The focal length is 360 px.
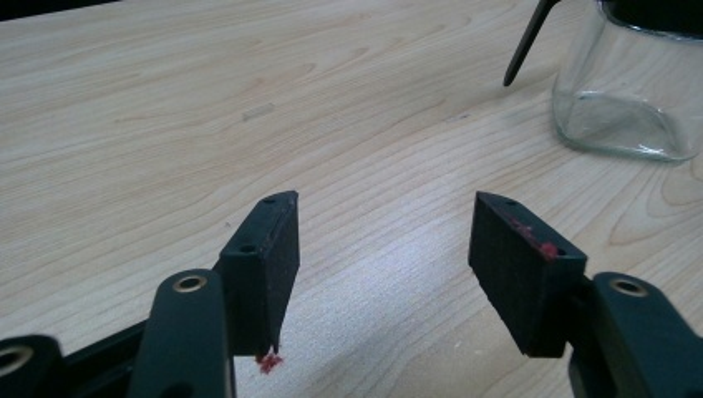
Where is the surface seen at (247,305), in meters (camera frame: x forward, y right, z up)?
(0.074, -0.021, -0.022)

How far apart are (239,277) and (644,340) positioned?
7.1cm

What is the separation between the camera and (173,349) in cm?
5.0

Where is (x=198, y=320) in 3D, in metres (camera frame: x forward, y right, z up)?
(0.056, -0.024, -0.019)

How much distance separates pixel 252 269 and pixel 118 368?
0.089ft

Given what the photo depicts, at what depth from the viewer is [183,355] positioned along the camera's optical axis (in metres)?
0.049

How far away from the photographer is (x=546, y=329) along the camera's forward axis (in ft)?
0.256

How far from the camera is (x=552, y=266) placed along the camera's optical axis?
2.96 inches

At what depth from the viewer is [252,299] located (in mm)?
74

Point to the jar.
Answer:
[630,92]

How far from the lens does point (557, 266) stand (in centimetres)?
7.5

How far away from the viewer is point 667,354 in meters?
0.054

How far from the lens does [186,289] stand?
0.214 feet

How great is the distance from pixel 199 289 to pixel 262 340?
21mm
